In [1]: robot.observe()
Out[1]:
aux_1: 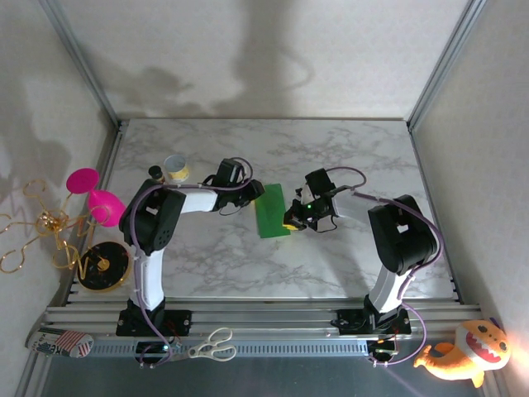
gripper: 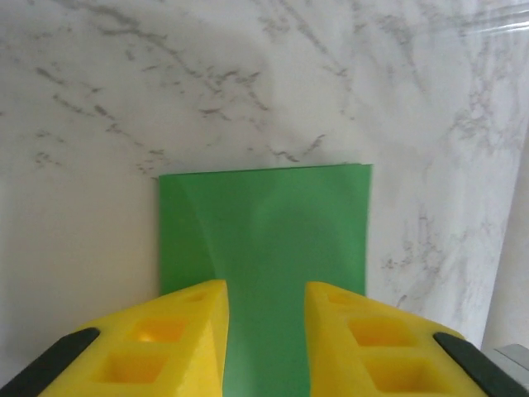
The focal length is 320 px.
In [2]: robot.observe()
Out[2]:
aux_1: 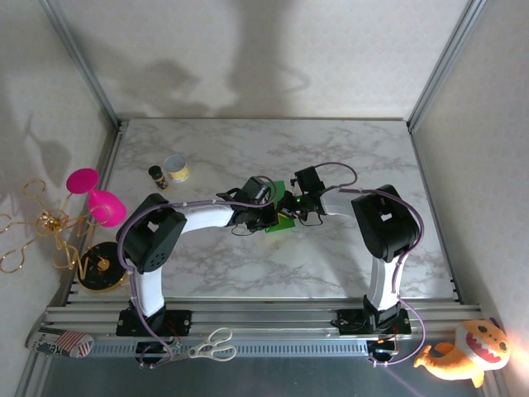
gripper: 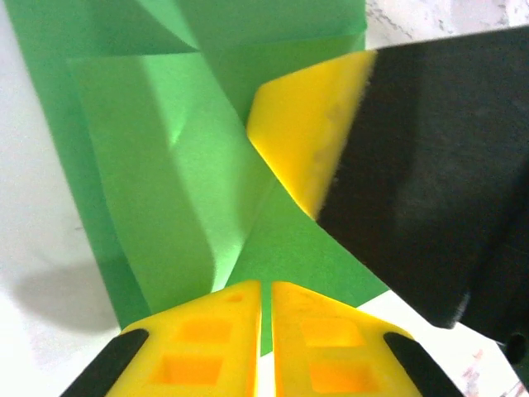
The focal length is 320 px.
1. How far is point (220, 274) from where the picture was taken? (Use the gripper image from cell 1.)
96 millimeters
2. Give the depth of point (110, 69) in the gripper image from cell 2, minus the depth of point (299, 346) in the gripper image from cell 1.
-57 millimeters
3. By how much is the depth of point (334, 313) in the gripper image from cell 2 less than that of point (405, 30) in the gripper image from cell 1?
86 millimeters
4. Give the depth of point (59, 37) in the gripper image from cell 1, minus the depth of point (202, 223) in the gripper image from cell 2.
-33 millimeters
